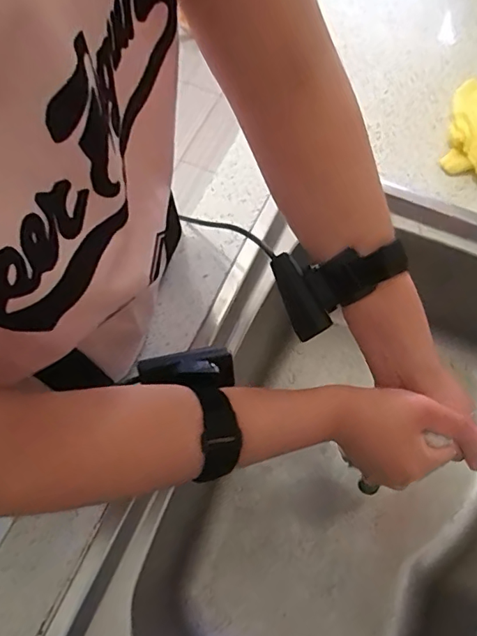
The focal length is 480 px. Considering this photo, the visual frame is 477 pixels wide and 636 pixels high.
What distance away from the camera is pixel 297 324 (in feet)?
1.25

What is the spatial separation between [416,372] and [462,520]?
12.30 inches

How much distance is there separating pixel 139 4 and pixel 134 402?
211 mm

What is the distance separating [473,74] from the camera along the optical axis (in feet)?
1.95

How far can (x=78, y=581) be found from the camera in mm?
376

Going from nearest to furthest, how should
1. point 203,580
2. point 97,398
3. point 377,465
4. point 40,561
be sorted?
point 97,398 < point 377,465 < point 40,561 < point 203,580

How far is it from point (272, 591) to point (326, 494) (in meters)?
0.13

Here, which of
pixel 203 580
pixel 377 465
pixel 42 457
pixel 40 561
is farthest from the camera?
pixel 203 580

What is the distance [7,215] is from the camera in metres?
0.22

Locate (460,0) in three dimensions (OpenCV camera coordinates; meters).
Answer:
(0.296, -0.413, 0.663)

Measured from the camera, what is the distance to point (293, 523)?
553 millimetres

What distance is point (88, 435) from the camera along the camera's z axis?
29.0 centimetres

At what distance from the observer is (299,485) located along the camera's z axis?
0.57m

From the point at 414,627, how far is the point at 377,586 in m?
0.06

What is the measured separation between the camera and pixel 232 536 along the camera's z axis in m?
0.55

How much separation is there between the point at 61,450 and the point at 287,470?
36.3 cm

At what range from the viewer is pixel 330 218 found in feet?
1.10

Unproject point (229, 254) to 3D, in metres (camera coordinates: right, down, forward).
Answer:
(-0.007, -0.062, 0.509)

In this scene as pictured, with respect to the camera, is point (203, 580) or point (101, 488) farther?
point (203, 580)

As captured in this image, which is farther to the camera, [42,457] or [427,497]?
[427,497]

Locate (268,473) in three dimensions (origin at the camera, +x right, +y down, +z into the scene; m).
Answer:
(0.038, 0.197, 0.580)

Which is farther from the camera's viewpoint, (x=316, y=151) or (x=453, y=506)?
(x=453, y=506)

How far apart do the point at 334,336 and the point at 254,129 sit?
1.179 feet
